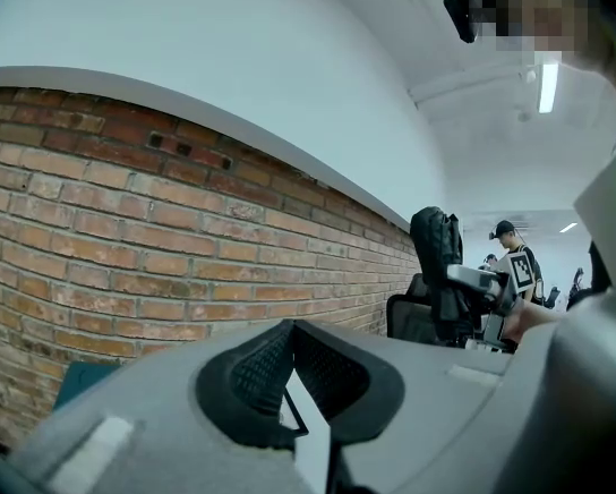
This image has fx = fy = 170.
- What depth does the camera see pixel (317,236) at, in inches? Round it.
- Depth: 25 inches.
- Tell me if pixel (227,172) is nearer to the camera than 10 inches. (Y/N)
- N
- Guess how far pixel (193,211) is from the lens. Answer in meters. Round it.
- Around 0.36 meters.
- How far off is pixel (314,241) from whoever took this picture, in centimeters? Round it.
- The camera is 63 centimeters from pixel (314,241).
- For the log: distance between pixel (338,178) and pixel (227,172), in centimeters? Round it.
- Close to 35 centimeters.
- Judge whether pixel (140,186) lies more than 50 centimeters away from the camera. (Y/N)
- N
